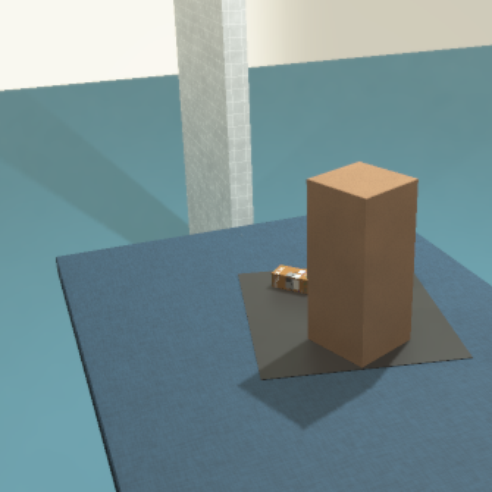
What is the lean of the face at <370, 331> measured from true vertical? 0 deg.
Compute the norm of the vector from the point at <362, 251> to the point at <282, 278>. 0.253 meters.
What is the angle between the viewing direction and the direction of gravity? 66 deg.
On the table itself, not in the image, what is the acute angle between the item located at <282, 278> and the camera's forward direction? 60 deg.
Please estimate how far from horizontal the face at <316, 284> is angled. 90 deg.
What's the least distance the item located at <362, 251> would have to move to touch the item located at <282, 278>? 0.081 meters.
